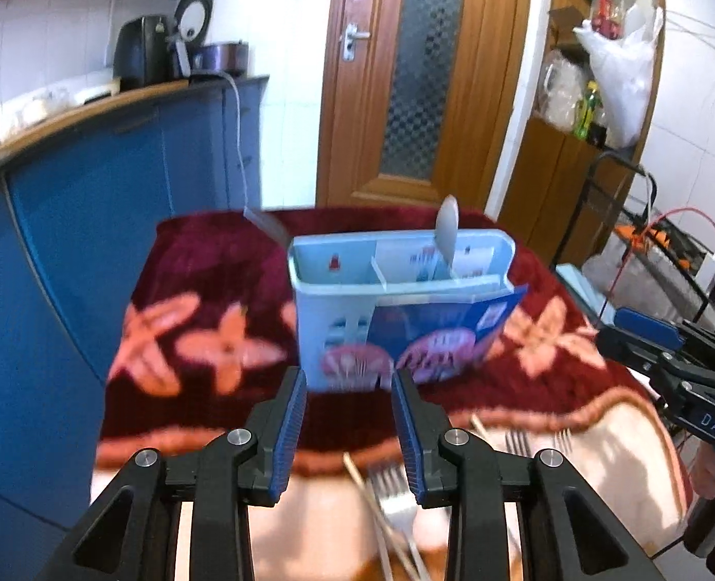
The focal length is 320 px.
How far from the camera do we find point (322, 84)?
1.198 meters

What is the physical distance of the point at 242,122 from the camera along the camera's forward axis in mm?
1118

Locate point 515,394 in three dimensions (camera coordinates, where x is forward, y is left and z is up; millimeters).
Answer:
(262, -149, -98)

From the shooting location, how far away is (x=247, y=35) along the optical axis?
103.1cm

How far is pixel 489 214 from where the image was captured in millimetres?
1512

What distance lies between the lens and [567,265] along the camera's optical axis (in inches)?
22.62

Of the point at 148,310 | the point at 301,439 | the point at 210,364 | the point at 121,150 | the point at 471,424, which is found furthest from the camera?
the point at 121,150

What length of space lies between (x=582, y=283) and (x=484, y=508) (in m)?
0.656

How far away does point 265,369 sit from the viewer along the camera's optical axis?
0.273 meters

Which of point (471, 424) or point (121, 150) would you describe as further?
point (121, 150)

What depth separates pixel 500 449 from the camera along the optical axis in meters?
0.218

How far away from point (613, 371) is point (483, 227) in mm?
329

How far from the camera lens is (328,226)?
18.09 inches

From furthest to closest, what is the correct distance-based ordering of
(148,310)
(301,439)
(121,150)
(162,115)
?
(162,115)
(121,150)
(148,310)
(301,439)

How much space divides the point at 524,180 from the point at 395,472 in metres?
1.289

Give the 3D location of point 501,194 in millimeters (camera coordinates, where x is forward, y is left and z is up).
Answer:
(1423, -718, 478)

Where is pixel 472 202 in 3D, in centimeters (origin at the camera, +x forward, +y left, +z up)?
(148.7, -58.2, 44.3)

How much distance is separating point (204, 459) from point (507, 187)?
1.623 m

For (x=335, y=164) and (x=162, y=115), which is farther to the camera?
(x=335, y=164)

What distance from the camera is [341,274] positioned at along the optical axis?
0.836ft

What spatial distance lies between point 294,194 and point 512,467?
1631 millimetres

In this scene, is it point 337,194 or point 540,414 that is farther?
point 337,194

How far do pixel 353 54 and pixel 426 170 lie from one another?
0.647 meters
